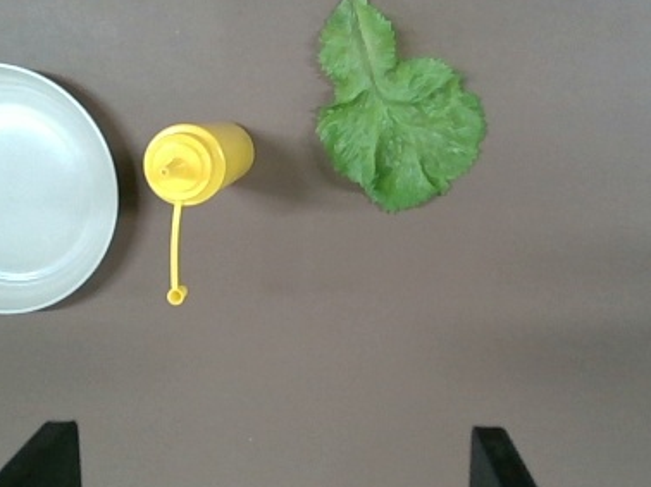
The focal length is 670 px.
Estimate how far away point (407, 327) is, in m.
0.535
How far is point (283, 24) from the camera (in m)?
0.508
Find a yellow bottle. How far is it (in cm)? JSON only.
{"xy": [192, 160], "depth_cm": 37.5}
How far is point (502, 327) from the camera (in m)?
0.529
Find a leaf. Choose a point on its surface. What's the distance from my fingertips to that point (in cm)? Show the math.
Where the fingertips would meet: at (280, 441), depth ≈ 16.4 cm
Leaf: at (402, 126), depth ≈ 50.1 cm
Ahead = object depth - fingertip depth = 50.1 - 16.4 = 33.7 cm
Right of the fingertips ≈ 6.9 cm
Down from the fingertips ≈ -11.4 cm
Distance = √(ahead² + right² + down²) = √(33.7² + 6.9² + (-11.4)²) = 36.2 cm
